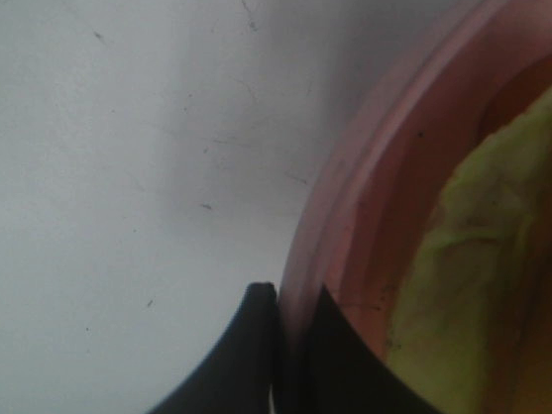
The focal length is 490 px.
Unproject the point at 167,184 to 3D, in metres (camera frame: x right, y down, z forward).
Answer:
(-0.046, -0.010, 0.212)

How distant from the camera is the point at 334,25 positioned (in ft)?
0.65

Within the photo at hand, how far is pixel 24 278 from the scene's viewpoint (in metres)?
0.22

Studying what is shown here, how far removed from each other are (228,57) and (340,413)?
0.524ft

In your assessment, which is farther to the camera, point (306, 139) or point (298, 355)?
point (306, 139)

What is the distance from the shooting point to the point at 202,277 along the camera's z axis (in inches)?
9.03

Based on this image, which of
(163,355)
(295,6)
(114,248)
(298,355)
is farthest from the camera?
(163,355)

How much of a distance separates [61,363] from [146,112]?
12.4 cm

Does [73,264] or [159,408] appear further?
[73,264]

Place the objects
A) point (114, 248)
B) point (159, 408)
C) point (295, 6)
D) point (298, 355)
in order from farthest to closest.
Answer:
1. point (114, 248)
2. point (295, 6)
3. point (298, 355)
4. point (159, 408)

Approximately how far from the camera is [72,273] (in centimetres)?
22.0

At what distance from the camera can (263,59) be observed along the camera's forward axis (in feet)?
0.66

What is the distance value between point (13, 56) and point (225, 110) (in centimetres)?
8.1

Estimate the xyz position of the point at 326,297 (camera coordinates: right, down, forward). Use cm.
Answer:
(1.1, 1.9, 10.7)

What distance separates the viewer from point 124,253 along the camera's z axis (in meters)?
0.22

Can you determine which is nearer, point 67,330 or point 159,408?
point 159,408

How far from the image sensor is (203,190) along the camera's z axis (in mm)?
215

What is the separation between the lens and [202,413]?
0.222ft

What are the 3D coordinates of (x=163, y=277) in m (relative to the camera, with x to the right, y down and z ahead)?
(-0.051, 0.032, 0.227)

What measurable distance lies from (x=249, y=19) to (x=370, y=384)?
0.517ft

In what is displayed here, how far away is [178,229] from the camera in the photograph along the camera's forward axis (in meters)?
0.22

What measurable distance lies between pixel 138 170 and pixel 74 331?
81 mm

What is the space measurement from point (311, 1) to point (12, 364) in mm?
206
